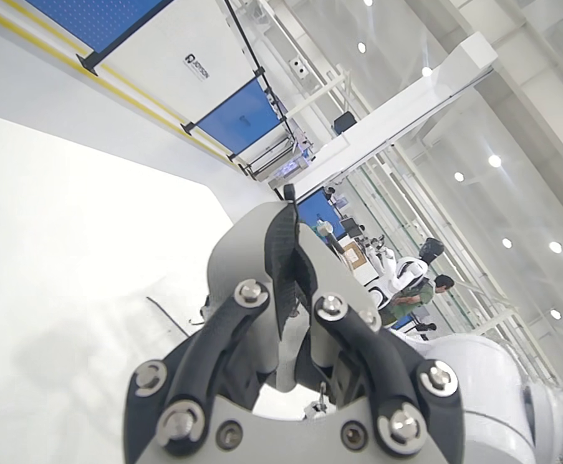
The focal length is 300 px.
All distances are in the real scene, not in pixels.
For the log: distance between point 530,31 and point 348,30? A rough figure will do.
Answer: 288 centimeters
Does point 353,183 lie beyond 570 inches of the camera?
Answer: no
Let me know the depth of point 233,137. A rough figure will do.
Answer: 405 centimeters
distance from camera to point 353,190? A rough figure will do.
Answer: 619 centimeters
